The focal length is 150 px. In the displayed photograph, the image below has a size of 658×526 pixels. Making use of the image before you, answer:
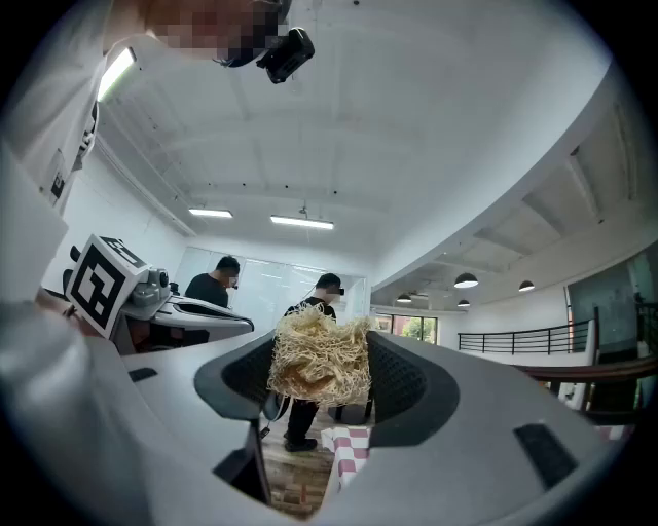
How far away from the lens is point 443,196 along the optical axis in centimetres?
146.8

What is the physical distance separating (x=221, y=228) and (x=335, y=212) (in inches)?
139.07

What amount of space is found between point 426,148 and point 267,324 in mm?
4628

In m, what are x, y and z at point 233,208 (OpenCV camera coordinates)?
(-2.621, -1.432, 3.996)

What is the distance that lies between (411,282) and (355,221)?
161.45 inches

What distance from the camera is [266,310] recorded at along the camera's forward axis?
357.4 centimetres

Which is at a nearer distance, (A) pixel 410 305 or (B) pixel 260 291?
(B) pixel 260 291

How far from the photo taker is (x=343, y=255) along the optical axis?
4.033 meters

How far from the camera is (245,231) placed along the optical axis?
4.242 m

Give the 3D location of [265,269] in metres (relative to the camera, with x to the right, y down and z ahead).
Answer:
(-1.549, 0.311, 3.908)

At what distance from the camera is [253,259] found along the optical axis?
13.022 feet

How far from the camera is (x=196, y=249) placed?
4.049 metres

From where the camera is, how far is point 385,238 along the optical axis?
3.411 meters

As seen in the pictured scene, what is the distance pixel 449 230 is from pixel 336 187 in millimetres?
2357

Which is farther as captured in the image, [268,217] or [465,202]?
[268,217]

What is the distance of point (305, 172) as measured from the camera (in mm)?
2857

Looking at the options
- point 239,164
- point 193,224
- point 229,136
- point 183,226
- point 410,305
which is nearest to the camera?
point 229,136
